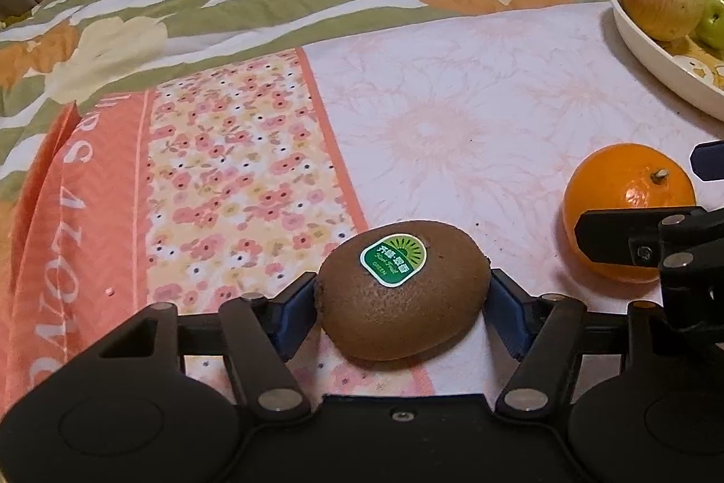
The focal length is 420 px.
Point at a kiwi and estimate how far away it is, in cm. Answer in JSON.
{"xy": [430, 303], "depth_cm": 12.5}
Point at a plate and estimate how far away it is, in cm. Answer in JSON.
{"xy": [704, 68], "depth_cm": 26.5}
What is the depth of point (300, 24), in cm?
59.6
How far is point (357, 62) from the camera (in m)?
0.255
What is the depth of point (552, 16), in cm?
30.1
